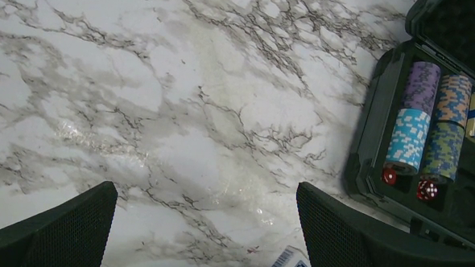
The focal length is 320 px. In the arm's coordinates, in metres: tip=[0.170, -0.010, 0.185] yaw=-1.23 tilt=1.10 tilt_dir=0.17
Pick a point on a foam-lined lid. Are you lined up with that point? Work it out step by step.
Foam-lined lid: at (439, 20)
Going straight down, the gripper lands at: (157, 201)
Error right in the image ≈ 0.336 m
Error up in the image ≈ 0.227 m
Image right, in the arm's axes = (cos(yaw), sin(yaw)) = (cos(-1.23), sin(-1.23)) = (0.334, -0.942)
Image up, in the arm's axes = (-sin(yaw), cos(yaw)) = (0.942, 0.334)
Move = error right · image right + error up · image up = 0.336 · (0.334, -0.942) + 0.227 · (0.942, 0.334) = (0.326, -0.241) m
New position = tip + move = (0.170, -0.010) + (0.326, -0.241) = (0.496, -0.251) m
Length of the move = √(0.326² + (-0.241)²) = 0.405 m
Lined up (within 0.02 m)? 0.405 ≥ 0.02, so no
